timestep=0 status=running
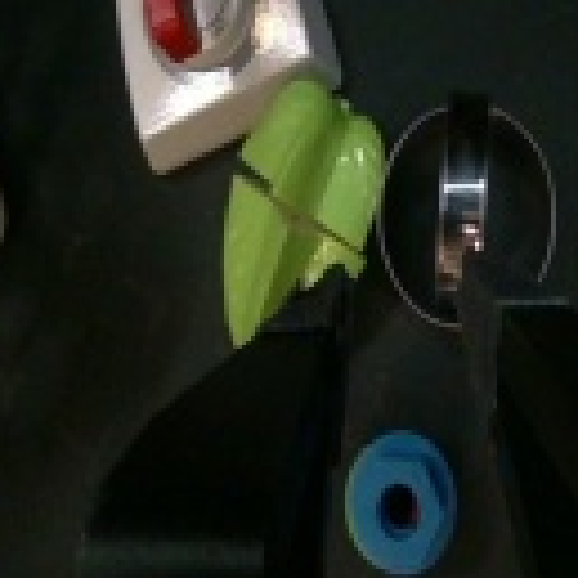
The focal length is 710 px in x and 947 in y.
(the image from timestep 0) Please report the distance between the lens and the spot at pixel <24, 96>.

289 mm

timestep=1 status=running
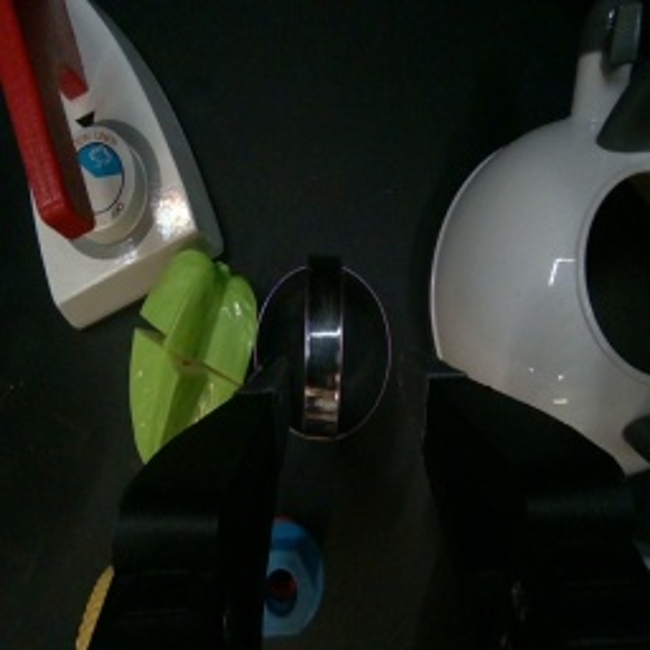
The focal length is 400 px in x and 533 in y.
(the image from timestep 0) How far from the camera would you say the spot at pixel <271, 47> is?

236 mm

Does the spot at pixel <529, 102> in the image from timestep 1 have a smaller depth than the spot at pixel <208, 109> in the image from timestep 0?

yes

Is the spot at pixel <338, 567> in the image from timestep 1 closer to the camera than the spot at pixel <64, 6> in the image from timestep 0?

yes

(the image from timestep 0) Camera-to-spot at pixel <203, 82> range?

245 mm

